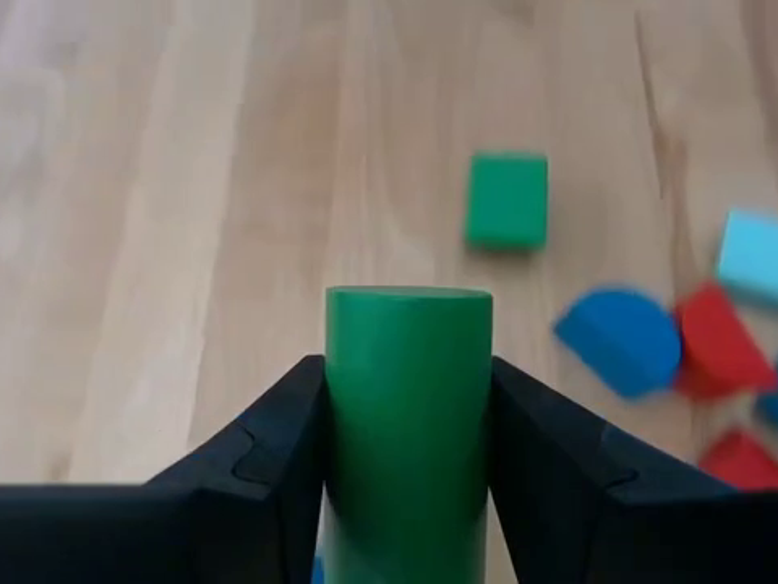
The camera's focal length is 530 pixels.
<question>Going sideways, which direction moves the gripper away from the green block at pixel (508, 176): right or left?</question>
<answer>Left</answer>
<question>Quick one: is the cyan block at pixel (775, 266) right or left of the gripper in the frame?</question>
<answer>Right</answer>
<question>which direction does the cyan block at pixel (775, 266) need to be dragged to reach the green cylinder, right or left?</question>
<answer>Left</answer>
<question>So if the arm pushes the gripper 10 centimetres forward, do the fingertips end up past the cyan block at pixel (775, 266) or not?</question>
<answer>Yes</answer>
